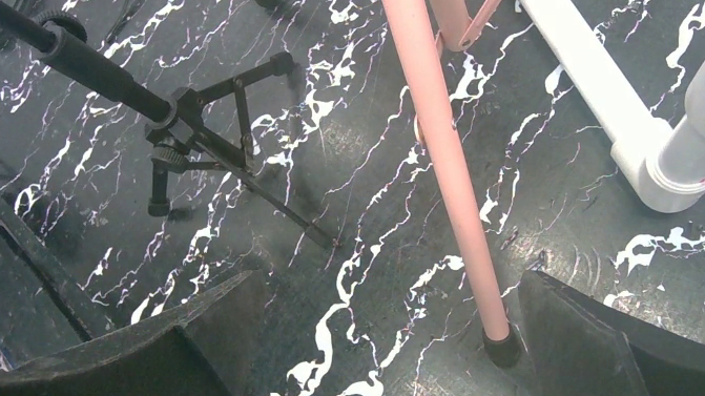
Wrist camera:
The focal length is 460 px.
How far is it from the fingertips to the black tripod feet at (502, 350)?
approx. 13.5 cm
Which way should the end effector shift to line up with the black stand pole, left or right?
left
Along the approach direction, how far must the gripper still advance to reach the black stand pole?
approx. 13.8 cm
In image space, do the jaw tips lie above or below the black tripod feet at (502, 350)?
above
